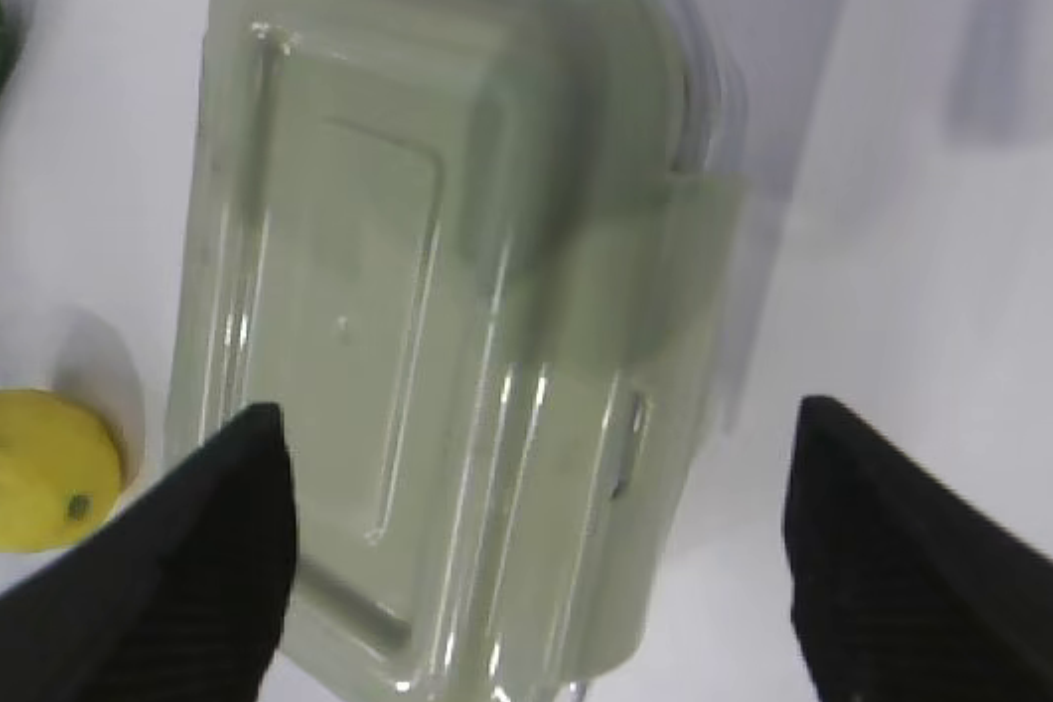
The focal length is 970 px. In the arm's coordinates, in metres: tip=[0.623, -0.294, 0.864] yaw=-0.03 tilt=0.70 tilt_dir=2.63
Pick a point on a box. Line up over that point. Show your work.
Box: at (440, 319)
Spot straight below the gripper: (636, 417)
Offset right in the image ≈ -0.030 m
Offset up in the image ≈ 0.013 m
Image right, in the arm's axes = (cos(yaw), sin(yaw)) = (cos(-0.03), sin(-0.03)) = (1.000, -0.030)
Image up, in the arm's axes = (-sin(yaw), cos(yaw)) = (0.030, 1.000)
Move = offset right × image right + offset up × image up = -0.030 × (1.000, -0.030) + 0.013 × (0.030, 1.000) = (-0.030, 0.014) m
Target = tip + move = (0.623, -0.294) + (-0.030, 0.014) = (0.593, -0.280) m
Length of the move = √((-0.030)² + 0.014²) = 0.033 m
Lined up to begin with (within 0.02 m)? 0.033 ≥ 0.02, so no
